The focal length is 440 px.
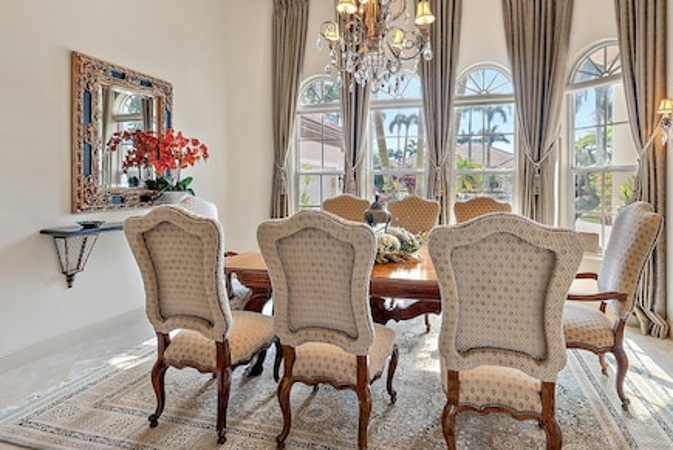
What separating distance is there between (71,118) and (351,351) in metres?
2.95

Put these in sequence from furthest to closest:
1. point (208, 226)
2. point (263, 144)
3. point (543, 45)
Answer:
point (263, 144) → point (543, 45) → point (208, 226)

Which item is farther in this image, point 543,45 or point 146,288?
point 543,45

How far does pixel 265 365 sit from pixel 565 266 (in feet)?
7.26

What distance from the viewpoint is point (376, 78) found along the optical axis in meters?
3.23

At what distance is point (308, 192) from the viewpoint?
5.75 metres

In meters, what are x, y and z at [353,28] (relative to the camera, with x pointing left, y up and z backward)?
(-0.13, 1.44, -3.07)

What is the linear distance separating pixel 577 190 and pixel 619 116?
2.82ft

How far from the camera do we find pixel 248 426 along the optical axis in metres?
2.44

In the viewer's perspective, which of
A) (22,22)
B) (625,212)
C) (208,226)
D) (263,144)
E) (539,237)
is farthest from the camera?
(263,144)

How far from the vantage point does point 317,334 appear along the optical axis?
2.09 m

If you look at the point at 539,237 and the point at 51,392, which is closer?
the point at 539,237

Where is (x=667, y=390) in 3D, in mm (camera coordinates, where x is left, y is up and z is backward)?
(-2053, -1017, -2656)

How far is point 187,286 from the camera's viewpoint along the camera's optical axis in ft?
7.39

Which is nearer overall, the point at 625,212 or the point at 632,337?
the point at 625,212

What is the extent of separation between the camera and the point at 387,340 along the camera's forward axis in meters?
2.32

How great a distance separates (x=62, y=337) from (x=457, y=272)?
127 inches

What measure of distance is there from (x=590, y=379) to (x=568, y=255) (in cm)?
170

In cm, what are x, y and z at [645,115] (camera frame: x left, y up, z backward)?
(-268, 95, -350)

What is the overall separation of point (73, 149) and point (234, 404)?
2.35 metres

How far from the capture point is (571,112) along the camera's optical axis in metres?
4.46

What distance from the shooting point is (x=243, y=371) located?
307 centimetres

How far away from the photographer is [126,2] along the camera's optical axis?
393 centimetres
